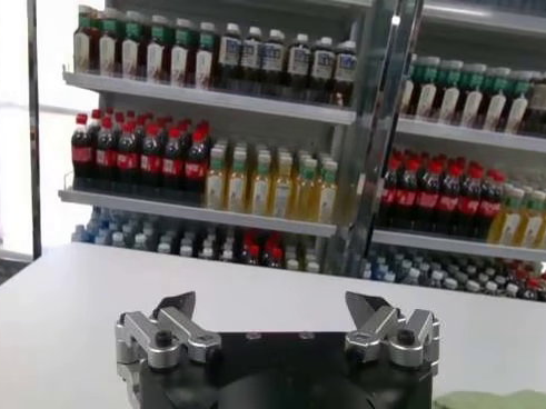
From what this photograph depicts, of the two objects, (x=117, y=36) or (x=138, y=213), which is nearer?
(x=117, y=36)

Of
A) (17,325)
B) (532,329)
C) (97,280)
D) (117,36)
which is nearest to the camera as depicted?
(17,325)

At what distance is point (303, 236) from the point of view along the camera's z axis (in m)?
1.48

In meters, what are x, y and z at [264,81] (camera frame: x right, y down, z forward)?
(-0.030, -0.379, 1.141)

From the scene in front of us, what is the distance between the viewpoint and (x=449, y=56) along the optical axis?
1.43m

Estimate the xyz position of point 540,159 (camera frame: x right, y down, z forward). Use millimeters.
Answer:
(1096, -184, 1566)

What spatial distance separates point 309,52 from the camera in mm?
1117

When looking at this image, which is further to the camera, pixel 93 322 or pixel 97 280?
pixel 97 280

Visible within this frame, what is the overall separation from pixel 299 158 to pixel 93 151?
651mm

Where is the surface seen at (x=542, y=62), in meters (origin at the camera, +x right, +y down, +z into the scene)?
(1.030, -0.543, 1.474)

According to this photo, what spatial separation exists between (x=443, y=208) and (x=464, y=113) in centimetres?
30.4

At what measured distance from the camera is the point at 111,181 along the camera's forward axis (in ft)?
3.73

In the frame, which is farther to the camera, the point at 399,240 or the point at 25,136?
the point at 25,136

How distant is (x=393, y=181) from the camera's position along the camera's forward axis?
1.19m

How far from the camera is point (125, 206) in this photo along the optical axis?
1.12 metres

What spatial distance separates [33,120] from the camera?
973mm

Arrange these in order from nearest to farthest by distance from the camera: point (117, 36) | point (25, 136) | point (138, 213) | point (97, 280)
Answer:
point (97, 280) → point (117, 36) → point (138, 213) → point (25, 136)

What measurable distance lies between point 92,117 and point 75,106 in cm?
60.4

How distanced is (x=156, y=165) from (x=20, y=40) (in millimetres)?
1115

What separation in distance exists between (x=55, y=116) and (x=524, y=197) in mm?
1929

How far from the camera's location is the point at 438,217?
124.1 cm

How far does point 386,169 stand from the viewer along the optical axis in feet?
3.51

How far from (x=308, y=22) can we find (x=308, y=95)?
35.3cm
